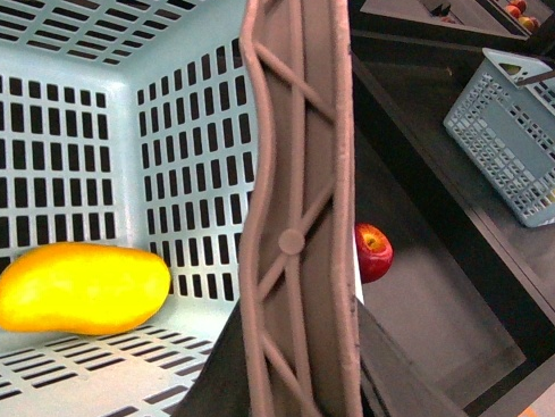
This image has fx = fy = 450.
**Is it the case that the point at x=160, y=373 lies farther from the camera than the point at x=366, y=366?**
yes

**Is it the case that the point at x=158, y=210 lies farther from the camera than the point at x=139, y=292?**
yes

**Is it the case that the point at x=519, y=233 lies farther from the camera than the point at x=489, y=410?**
yes

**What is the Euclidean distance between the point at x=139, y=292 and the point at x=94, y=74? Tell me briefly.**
Just about 17.1 centimeters.

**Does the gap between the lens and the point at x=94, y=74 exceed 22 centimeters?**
yes

